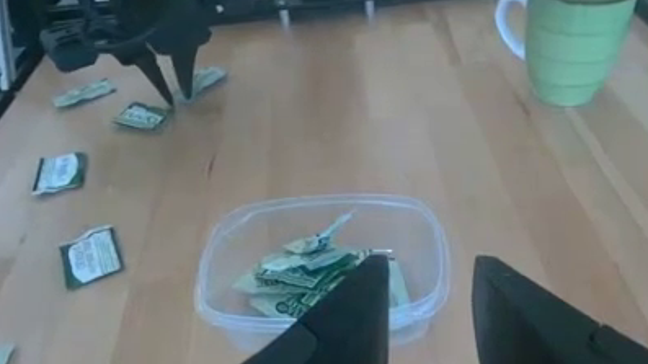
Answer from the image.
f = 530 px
### If this image were projected onto a thin screen and watched from in front of the screen, would the green-and-white packet near (x=90, y=253) appear to the right or left of the green mug?
[A] right
[B] left
B

### Moving a pointer rightward across the image, is the green-and-white packet near (x=90, y=253) reached after the green mug?
[A] no
[B] yes
A

### If a slot were just wide enough for the green-and-white packet near (x=90, y=253) to pass through, could the green mug pass through it too?
[A] yes
[B] no
B

### Cropping slivers off the image's lower edge, which object is lost sooner, the green-and-white packet near (x=90, y=253) or the green mug?
[A] the green mug
[B] the green-and-white packet
B

